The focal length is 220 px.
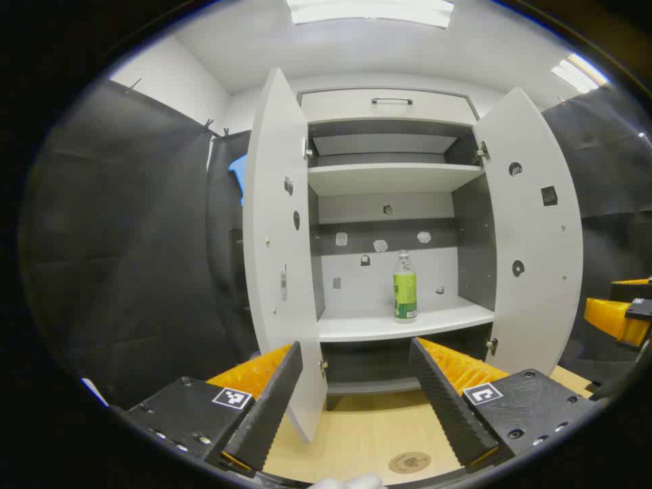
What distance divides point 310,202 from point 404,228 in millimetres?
325

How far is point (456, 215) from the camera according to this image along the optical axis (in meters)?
0.63

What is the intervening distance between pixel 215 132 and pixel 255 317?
48.10 inches

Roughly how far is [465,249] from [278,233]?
582mm

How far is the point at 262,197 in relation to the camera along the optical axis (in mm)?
246

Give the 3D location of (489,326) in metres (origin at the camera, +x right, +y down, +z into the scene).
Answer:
(0.415, 0.244, 0.407)

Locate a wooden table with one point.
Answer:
(364, 435)

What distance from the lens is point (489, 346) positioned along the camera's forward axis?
38.3 centimetres

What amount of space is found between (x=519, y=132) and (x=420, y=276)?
0.57 meters

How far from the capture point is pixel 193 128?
798 mm

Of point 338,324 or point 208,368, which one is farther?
point 208,368

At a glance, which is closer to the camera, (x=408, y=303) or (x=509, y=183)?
(x=509, y=183)

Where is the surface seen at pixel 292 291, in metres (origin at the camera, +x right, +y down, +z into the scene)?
(-0.052, 0.081, 0.321)

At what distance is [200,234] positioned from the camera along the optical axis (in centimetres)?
92.0

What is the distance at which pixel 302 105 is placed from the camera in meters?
0.48

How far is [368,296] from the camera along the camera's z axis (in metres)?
0.68

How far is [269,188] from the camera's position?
0.877 ft

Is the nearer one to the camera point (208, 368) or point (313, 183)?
point (313, 183)
